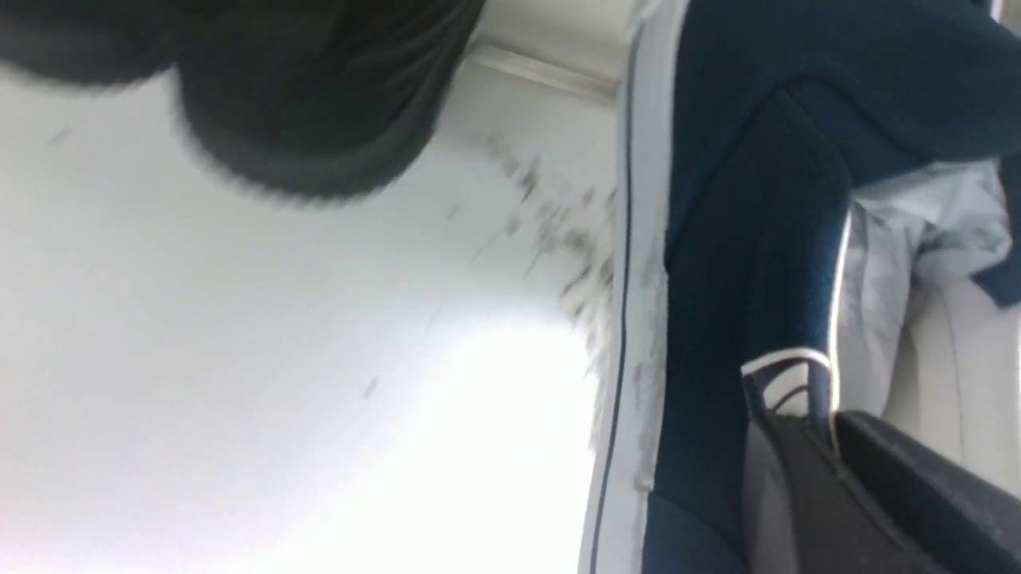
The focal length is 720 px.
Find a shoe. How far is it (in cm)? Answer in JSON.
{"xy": [317, 76], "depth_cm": 22.8}
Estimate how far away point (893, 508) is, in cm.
9.2
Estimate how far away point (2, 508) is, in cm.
30.6
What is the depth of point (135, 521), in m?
0.307
